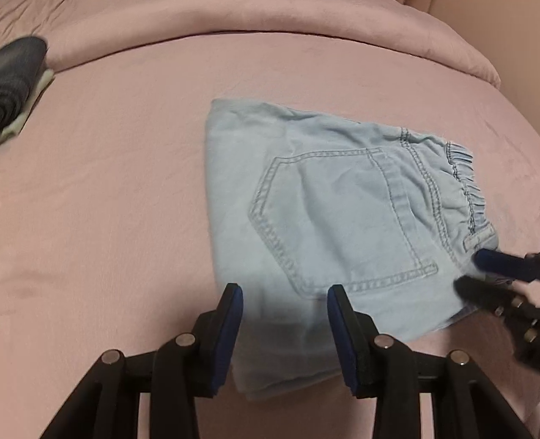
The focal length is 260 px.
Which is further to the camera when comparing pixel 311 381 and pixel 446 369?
pixel 311 381

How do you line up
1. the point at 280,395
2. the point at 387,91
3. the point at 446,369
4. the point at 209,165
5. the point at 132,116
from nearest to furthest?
1. the point at 446,369
2. the point at 280,395
3. the point at 209,165
4. the point at 132,116
5. the point at 387,91

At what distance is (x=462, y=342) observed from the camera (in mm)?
132

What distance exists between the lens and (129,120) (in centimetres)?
22.8

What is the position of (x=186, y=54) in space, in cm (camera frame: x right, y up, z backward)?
(-12.9, 24.9, -32.3)

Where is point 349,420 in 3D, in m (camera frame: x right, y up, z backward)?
(0.041, -0.109, -0.106)

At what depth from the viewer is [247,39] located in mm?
367

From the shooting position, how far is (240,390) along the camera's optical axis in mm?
110

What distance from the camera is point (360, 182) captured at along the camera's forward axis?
0.558ft

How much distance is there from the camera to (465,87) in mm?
417

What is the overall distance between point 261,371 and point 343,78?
0.353 metres

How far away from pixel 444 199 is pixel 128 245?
0.225 metres

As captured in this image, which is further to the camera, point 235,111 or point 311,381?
point 235,111

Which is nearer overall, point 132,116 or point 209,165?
point 209,165

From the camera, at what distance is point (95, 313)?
127 mm

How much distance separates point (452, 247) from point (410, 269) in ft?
0.147

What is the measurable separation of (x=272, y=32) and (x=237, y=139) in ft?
1.196

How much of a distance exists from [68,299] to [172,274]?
0.261 feet

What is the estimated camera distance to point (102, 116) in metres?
0.232

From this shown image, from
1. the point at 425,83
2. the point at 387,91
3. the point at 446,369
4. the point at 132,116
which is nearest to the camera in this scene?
the point at 446,369

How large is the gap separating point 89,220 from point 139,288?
73 millimetres

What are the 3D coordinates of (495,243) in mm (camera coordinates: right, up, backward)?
(183, -18, -153)

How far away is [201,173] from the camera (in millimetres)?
193
